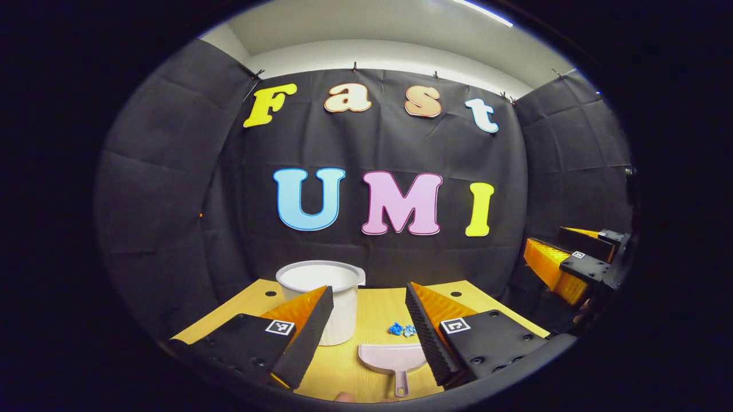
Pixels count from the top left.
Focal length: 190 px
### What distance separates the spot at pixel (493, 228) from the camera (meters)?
0.861 meters, roughly.

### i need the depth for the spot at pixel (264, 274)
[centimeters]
The spot at pixel (264, 274) sits about 78.5 centimeters away.

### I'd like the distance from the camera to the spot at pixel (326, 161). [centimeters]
80.9 centimeters from the camera.

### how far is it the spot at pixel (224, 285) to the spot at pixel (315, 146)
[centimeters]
Approximately 92.2 centimeters.

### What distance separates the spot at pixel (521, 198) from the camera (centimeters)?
It's roughly 88.0 centimeters from the lens.

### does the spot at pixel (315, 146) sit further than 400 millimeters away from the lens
Yes

